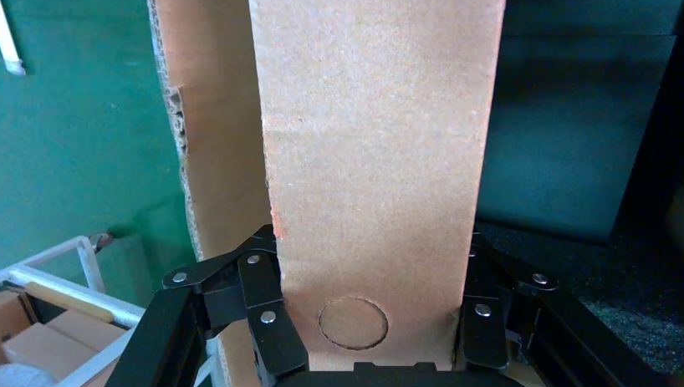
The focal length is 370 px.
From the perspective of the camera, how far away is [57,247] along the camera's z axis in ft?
3.186

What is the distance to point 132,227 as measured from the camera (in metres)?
1.056

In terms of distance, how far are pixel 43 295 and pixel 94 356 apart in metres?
0.233

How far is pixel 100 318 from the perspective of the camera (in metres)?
0.853

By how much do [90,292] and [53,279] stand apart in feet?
0.336

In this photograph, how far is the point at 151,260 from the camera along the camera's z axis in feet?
3.614

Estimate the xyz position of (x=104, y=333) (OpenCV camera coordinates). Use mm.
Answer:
(-545, 322, 826)

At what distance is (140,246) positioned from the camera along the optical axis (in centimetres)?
108.5

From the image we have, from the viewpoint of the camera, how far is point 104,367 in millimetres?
760

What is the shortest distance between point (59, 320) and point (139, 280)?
33.1cm

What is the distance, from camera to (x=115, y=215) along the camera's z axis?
1.050 meters

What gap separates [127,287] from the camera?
119.0 cm

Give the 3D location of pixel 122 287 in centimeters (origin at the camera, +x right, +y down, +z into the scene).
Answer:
(-72.6, 31.3, 119.5)

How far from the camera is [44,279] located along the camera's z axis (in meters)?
0.881

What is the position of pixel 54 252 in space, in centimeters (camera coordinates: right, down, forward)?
(-76.2, 15.8, 96.0)
